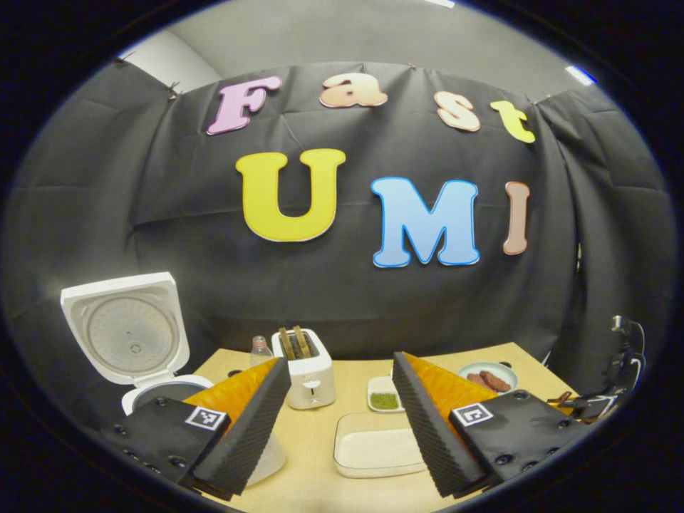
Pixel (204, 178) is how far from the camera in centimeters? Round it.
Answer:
The camera is 66 centimetres from pixel (204, 178).
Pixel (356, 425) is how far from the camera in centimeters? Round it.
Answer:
The camera is 41 centimetres from pixel (356, 425).
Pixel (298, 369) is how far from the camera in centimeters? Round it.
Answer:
The camera is 46 centimetres from pixel (298, 369).
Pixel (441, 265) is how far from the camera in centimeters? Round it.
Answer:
The camera is 71 centimetres from pixel (441, 265).
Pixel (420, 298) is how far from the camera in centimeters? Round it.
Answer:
The camera is 73 centimetres from pixel (420, 298).
